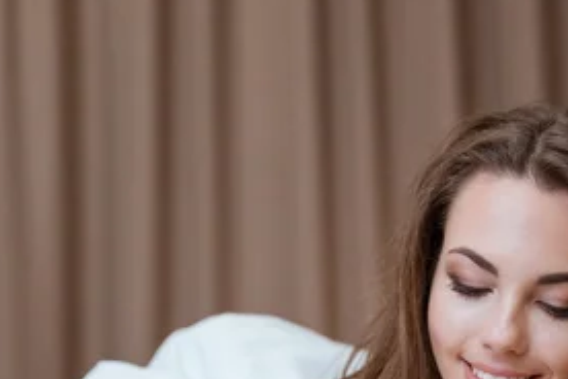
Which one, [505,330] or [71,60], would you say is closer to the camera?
[505,330]

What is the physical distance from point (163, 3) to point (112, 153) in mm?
363

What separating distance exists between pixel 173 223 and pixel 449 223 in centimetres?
158

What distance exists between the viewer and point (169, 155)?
284 centimetres

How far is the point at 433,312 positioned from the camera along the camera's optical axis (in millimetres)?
1275

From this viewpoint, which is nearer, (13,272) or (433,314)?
(433,314)

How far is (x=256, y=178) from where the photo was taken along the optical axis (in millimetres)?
2824

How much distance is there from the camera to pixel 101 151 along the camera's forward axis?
2.83 m

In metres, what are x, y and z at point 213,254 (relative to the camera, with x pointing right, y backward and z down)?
(-0.16, -2.79, 0.14)

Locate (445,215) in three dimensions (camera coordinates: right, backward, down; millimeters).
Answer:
(176, -1352, 28)

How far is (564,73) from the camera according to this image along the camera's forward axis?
2987 millimetres

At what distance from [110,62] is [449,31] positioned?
2.56 feet

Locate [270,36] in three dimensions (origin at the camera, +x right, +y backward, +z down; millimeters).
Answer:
(-30, -2868, -348)

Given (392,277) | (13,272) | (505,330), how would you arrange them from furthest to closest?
(13,272) → (392,277) → (505,330)

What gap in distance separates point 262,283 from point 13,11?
84 cm

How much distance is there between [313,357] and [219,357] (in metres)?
0.13

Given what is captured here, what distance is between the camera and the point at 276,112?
284 centimetres

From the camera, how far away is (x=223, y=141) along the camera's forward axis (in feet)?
9.37

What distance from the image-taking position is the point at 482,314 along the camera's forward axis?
1204mm

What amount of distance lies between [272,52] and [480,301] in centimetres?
171

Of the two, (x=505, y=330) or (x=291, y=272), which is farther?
(x=291, y=272)

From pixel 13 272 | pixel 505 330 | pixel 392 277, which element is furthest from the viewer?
pixel 13 272

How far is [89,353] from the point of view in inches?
109
